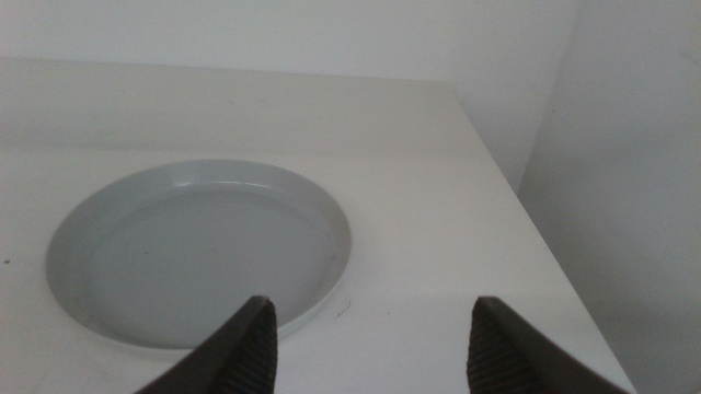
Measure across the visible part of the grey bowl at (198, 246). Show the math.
Actual size ~ 18.5 cm
Edges: (49, 288), (344, 215)
Size in the image = sqrt((344 - 49)**2 + (288 - 215)**2) = 304 px
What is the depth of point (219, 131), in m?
0.480
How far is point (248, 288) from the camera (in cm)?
31.0
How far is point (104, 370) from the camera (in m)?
0.258
